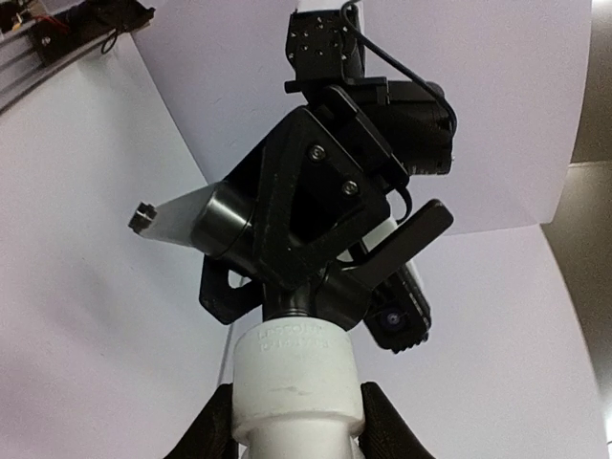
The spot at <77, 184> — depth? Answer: Approximately 42.2 cm.
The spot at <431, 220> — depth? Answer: Approximately 12.5 cm.
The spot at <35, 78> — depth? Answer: Approximately 32.5 cm.
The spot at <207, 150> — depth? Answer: Approximately 77.8 cm.
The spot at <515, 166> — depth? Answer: Approximately 70.7 cm.
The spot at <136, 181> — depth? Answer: Approximately 55.9 cm.
